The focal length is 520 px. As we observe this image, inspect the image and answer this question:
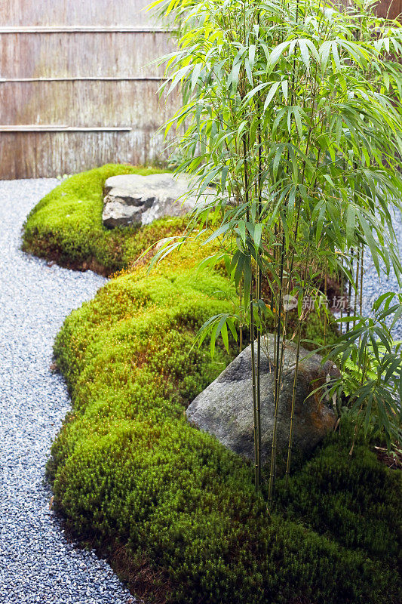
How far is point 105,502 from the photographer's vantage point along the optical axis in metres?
2.62

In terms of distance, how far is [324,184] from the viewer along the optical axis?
2045 mm

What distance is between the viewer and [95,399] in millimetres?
3320

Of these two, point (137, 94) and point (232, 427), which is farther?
point (137, 94)

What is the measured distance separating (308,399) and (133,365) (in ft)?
4.01

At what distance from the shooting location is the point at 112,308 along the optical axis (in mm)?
4207

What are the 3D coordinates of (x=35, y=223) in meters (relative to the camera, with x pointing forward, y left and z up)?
(5.89, 1.88, 0.90)

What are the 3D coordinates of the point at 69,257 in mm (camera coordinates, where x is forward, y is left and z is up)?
(5566, 1418, 474)

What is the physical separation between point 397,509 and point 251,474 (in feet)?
2.39

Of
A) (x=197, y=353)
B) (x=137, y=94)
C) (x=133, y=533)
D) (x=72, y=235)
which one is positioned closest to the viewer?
(x=133, y=533)

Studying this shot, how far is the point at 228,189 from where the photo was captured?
2.20 meters

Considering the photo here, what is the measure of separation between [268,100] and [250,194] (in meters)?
0.79

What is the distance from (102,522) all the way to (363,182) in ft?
6.57

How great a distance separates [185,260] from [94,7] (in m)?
4.98

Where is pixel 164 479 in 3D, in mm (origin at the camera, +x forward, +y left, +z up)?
(2648, 185, -908)

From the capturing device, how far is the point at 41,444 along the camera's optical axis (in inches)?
131

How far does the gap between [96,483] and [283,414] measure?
1.05 m

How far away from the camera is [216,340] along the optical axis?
366 cm

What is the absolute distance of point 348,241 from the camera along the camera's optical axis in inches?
68.2

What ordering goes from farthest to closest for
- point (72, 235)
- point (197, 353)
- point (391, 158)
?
point (72, 235)
point (197, 353)
point (391, 158)

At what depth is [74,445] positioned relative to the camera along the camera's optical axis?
3027mm

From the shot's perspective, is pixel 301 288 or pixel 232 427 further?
pixel 232 427

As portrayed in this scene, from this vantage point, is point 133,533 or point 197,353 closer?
point 133,533
